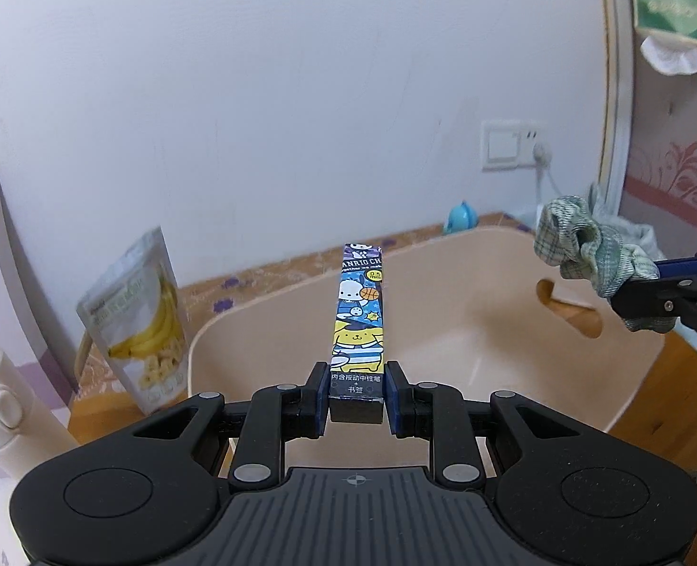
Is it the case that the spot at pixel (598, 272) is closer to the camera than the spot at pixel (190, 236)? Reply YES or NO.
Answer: YES
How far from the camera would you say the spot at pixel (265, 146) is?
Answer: 0.450 m
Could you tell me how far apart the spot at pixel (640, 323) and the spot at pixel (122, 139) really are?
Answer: 0.551 m
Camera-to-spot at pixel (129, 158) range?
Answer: 0.391 m
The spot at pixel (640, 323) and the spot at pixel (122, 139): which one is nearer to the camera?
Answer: the spot at pixel (640, 323)
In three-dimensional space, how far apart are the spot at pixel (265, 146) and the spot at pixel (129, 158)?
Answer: 0.192 m
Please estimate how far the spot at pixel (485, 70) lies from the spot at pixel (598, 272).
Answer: 0.502 m
